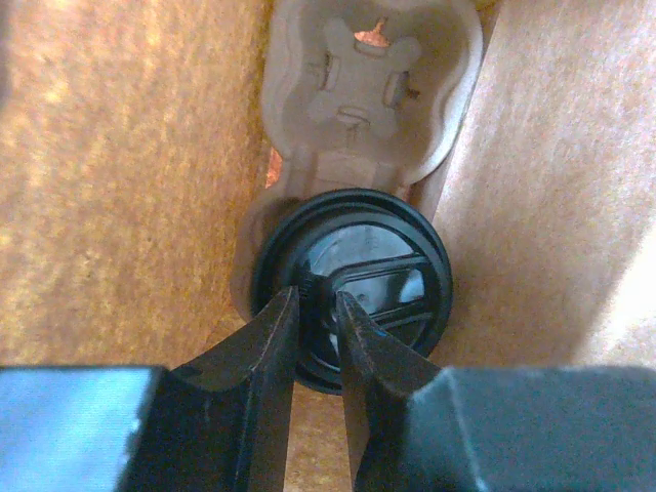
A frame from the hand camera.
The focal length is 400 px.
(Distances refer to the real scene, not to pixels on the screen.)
Between the spot at pixel (117, 463) and the spot at pixel (321, 253), how far is it? Write numbers in words.
=> Thirteen centimetres.
Tell me the distance from the viewpoint to the spot at pixel (623, 417). Write numbers in words.
=> Three centimetres.
Is distance camera to the spot at pixel (247, 449) smaller than 4 centimetres?
=> No.
Is the spot at pixel (321, 253) more distant from the camera than 32 centimetres?
=> No.
How far off is the spot at pixel (192, 417) from the spot at pixel (623, 417)? Write numbers in words.
=> Four centimetres.
Tell me the distance from the viewpoint to the spot at pixel (477, 395). Write numbers in words.
=> Three centimetres.
how far is it the spot at pixel (625, 403) to the spot at pixel (247, 449)
Write numbers in words.
=> Five centimetres.
